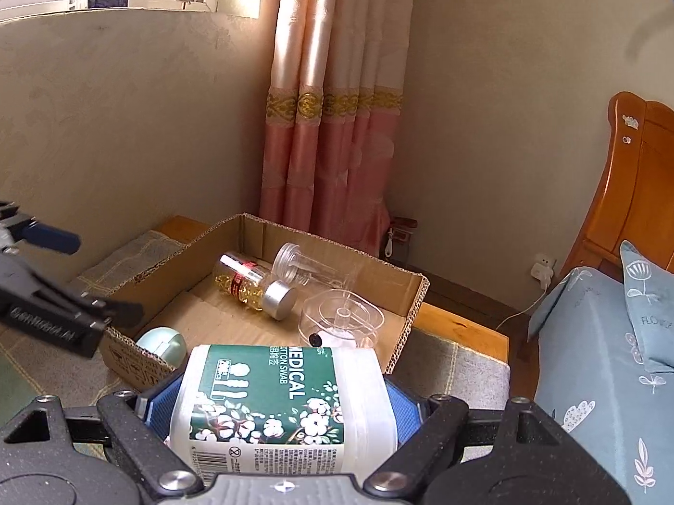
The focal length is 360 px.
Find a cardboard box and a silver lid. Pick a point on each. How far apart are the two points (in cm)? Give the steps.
Cardboard box: pixel (177, 292), depth ≈ 40.4 cm
Silver lid: pixel (278, 299), depth ≈ 36.7 cm
Gap in the image plane ≈ 11.8 cm
Depth gap = 40.4 - 36.7 = 3.7 cm
Distance = sqrt(gap in the image plane^2 + depth gap^2) = sqrt(11.8^2 + 3.7^2) = 12.4 cm
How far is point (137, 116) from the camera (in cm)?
44.1
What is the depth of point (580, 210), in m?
0.927
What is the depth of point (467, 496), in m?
0.048
